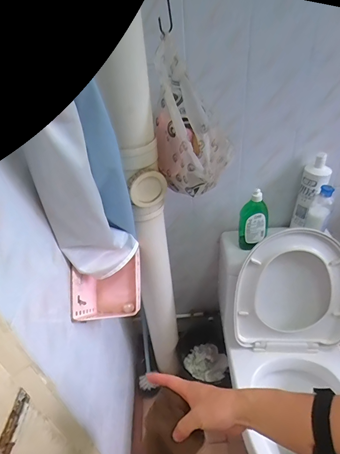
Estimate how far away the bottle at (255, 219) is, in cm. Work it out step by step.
Edge pixels: (256, 188), (251, 248)
Real size ≈ 18.5 cm
Size in pixels = sqrt((256 - 251)^2 + (248 - 188)^2) = 60 px
Focal length ≈ 310 px
Distance from the camera = focal length * real size / size in pixels = 310 * 18.5 / 60 = 95.6 cm
